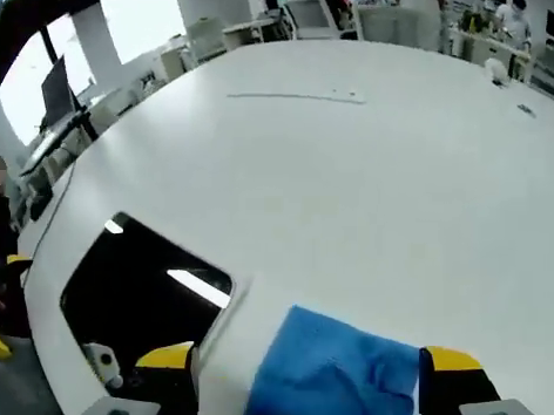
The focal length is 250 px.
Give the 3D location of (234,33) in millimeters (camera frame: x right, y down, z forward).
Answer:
(-740, -2831, 3240)

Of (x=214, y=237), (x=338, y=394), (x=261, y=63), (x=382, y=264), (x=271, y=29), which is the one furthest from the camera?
(x=271, y=29)

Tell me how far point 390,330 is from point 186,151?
1.148ft

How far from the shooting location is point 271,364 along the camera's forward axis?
13.7cm

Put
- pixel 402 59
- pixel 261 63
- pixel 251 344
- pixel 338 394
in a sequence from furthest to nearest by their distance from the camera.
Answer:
1. pixel 261 63
2. pixel 402 59
3. pixel 251 344
4. pixel 338 394

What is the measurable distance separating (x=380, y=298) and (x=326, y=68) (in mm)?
538

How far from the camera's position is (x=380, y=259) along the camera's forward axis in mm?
179

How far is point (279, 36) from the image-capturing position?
133.91 inches

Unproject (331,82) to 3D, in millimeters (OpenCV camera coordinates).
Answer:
(102, -253, 443)

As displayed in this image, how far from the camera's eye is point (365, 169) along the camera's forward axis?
251mm

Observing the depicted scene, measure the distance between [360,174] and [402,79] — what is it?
0.35 m

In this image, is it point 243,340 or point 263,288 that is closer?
point 243,340

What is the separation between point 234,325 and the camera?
0.17 metres

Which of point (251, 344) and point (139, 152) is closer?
point (251, 344)

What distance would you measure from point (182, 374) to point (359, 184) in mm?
221

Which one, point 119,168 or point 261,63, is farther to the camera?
point 261,63

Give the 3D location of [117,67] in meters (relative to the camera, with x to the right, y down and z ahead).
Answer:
(-2.854, -2.585, 3.223)

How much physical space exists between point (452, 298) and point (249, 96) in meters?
0.47

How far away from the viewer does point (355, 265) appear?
0.593 feet

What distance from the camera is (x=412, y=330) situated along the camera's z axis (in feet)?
0.45

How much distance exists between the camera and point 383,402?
4.07 inches

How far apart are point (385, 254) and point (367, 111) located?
247 mm

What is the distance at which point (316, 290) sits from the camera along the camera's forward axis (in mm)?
174
